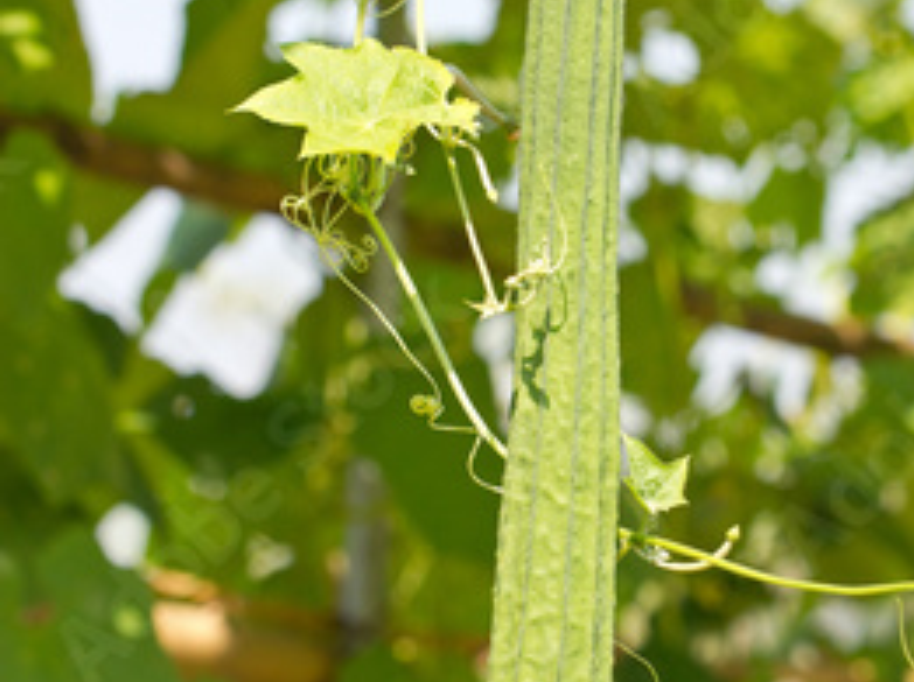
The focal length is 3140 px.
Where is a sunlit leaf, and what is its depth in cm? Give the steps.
Position in the image: (362, 99)
Endpoints: (239, 103), (474, 103)
Span in the image = 474 - 239 = 235 px
Physical span ≈ 6.7 cm
Depth = focal length * physical span / span in the image = 3140 * 6.7 / 235 = 89.5 cm
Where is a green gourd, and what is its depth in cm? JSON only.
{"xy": [558, 327], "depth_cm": 81.3}
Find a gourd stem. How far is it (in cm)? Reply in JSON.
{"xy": [793, 582], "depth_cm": 90.5}
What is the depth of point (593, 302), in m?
0.815
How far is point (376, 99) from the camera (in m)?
0.905
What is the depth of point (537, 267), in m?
0.803
